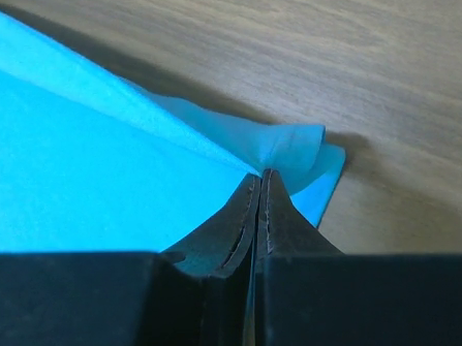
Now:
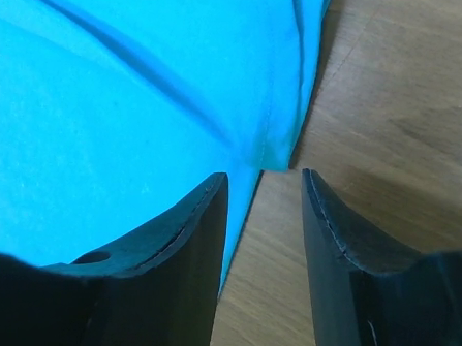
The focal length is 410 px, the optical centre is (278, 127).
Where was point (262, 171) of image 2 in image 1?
hidden
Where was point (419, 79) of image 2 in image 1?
[404, 233]
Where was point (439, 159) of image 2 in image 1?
hidden
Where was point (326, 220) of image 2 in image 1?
on the gripper
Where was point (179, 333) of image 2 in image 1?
on the gripper
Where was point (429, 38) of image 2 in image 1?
[411, 202]
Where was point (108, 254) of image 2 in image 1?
on the gripper
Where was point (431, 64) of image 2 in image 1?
[413, 223]
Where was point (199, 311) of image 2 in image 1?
on the gripper
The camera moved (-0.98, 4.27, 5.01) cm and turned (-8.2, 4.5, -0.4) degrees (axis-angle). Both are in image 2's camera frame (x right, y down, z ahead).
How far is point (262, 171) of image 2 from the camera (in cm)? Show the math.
Match in image 1: hidden, so can't triangulate
Depth: about 19.0 cm
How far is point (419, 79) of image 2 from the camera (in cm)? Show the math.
Match in image 1: (404, 233)
Lens distortion: small
Without the rotation = (404, 233) rotated by (8.2, -4.5, 0.4) degrees = (366, 171)
Disparity in y = 171 - 79 = 92 px
Pixels from centre = 171 - 127 = 44 px
Depth = (focal length * move down - pixels from centre * move ahead) / disparity = (410 * 4.27 - 44 * 5.01) / 92 = (1750.7 - 220.44) / 92 = 1530.26 / 92 = 16.6 cm
